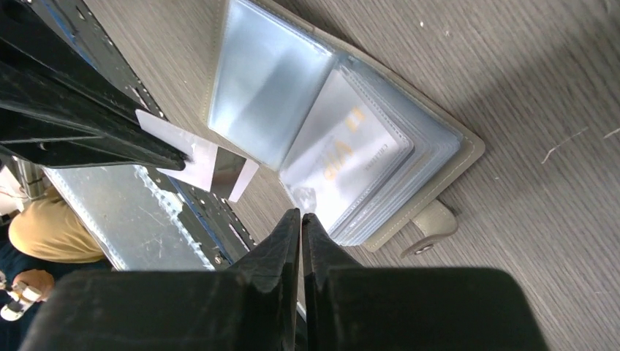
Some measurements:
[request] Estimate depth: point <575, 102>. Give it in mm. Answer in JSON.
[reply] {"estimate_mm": 118}
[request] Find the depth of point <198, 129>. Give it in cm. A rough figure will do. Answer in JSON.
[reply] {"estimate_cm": 27}
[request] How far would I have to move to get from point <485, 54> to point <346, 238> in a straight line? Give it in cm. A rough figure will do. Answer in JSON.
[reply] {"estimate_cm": 12}
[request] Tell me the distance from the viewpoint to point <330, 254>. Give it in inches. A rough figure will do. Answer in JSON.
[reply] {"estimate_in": 4}
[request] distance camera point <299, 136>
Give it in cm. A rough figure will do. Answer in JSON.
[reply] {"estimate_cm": 18}
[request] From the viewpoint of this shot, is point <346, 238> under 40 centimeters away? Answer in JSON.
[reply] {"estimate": true}
